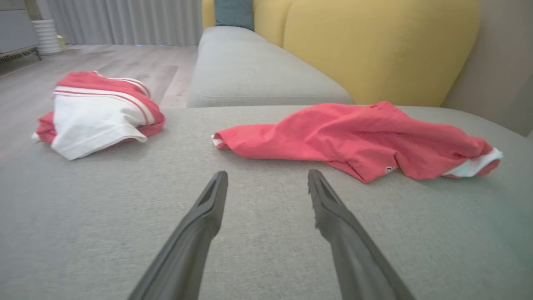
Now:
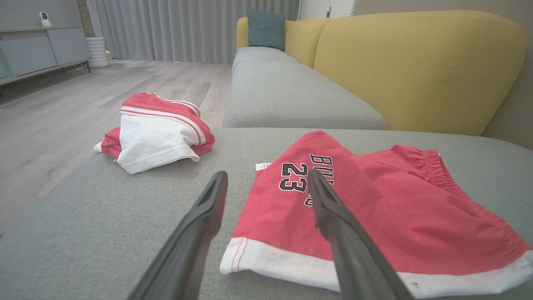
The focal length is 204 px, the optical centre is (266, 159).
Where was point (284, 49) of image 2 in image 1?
[253, 28]
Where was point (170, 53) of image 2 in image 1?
[131, 35]
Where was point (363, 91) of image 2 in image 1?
[330, 68]
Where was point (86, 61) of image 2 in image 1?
[35, 48]
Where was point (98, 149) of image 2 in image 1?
[36, 137]
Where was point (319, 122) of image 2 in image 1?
[285, 100]
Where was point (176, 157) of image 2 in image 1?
[118, 138]
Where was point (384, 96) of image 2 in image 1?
[349, 72]
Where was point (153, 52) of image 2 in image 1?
[111, 35]
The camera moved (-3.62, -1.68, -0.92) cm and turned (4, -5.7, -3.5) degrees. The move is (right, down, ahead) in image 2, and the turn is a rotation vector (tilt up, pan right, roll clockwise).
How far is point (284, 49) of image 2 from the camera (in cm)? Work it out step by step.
Same point in image 1: (253, 28)
Lens distortion: small
Corrected for the turn = (253, 28) rotated by (-4, 5.7, 3.5) degrees = (281, 47)
Disparity in x = 281 − 284 = -3 px, too small to triangulate
Depth ≈ 250.9 cm
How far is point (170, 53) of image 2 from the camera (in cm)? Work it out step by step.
Same point in image 1: (131, 35)
Lens distortion: small
Corrected for the turn = (131, 35) rotated by (-4, 5.7, 3.5) degrees = (169, 53)
Disparity in x = 169 − 170 = -1 px, too small to triangulate
Depth ≈ 324.5 cm
